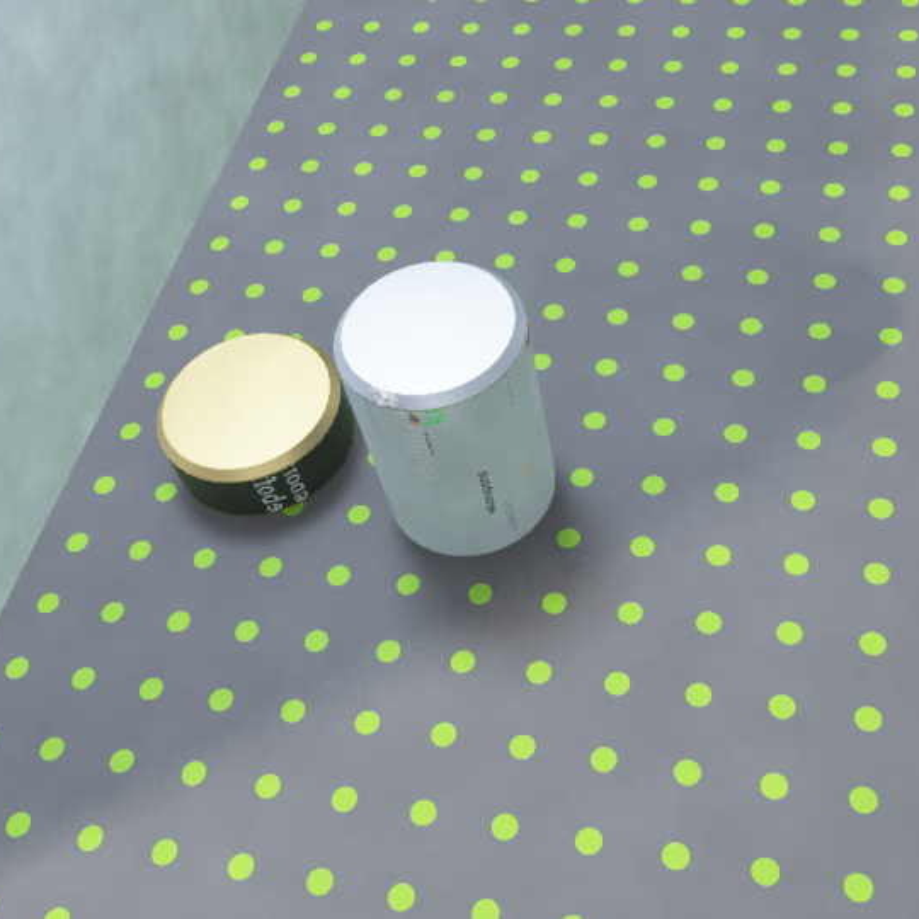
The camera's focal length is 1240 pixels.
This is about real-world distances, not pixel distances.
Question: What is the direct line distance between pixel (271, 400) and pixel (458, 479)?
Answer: roughly 117 millimeters

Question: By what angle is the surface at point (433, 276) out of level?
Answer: roughly 0 deg

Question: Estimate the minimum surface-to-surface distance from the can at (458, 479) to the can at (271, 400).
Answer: roughly 25 millimeters

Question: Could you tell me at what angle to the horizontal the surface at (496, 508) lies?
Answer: roughly 90 deg

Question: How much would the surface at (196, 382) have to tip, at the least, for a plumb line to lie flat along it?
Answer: roughly 90 deg

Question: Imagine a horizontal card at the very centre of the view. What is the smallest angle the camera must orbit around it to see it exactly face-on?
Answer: roughly 37 deg

